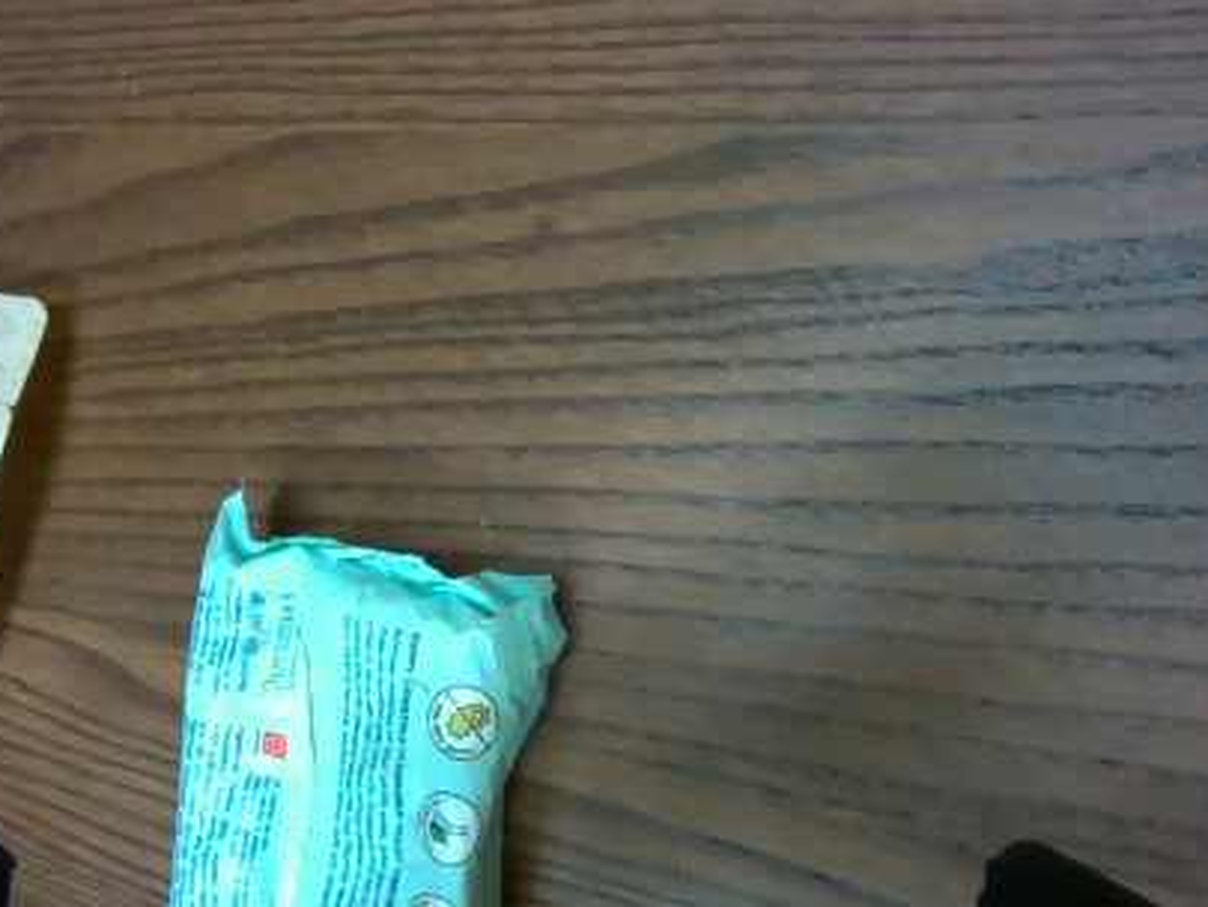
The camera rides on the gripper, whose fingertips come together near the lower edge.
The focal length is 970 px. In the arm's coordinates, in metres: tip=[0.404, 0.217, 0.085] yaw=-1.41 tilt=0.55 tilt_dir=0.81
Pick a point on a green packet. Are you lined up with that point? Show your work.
Green packet: pixel (365, 681)
Spot straight below the gripper: (691, 722)
Offset right in the picture ≈ -0.054 m
Offset up in the picture ≈ 0.008 m
Picture right, in the arm's axes = (cos(yaw), sin(yaw)) = (cos(-1.41), sin(-1.41)) = (0.160, -0.987)
Picture up, in the arm's axes = (-sin(yaw), cos(yaw)) = (0.987, 0.160)
Move = offset right × picture right + offset up × picture up = -0.054 × (0.160, -0.987) + 0.008 × (0.987, 0.160) = (-0.001, 0.055) m
Target = tip + move = (0.404, 0.217) + (-0.001, 0.055) = (0.403, 0.272) m
Distance to move = √((-0.001)² + 0.055²) = 0.055 m
Lined up (within 0.02 m)? 0.055 ≥ 0.02, so no
